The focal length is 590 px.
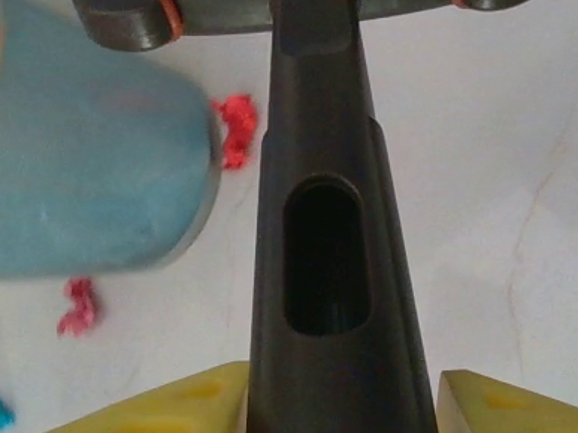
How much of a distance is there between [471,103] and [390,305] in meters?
0.372

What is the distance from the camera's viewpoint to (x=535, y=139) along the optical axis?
1.290ft

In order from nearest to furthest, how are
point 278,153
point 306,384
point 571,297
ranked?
point 306,384 < point 278,153 < point 571,297

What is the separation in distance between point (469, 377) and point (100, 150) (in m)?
0.397

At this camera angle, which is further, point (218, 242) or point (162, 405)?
point (218, 242)

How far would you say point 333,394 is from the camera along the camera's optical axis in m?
0.076

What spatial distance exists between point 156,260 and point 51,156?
19.0 centimetres

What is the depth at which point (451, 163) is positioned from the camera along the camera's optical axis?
0.429m

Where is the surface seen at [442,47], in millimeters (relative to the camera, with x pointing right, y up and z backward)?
(119, 132, -440)

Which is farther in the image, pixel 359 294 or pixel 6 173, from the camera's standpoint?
pixel 6 173

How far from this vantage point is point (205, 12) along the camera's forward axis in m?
0.150

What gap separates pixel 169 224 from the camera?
1.753 feet

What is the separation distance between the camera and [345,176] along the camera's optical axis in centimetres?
9.8

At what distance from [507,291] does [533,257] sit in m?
0.030

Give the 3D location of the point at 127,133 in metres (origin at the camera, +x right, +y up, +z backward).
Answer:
(-0.123, 0.064, -0.463)

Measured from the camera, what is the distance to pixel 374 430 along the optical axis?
2.85 inches

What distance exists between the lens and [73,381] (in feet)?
2.160

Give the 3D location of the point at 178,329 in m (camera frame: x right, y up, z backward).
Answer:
(-0.103, -0.106, -0.576)

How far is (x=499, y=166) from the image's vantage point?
0.407 m

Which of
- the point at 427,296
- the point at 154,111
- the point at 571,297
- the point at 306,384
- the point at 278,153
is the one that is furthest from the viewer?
the point at 154,111

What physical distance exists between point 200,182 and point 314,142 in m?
0.447

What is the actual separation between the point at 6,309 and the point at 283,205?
29.01 inches

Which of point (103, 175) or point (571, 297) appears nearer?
point (571, 297)
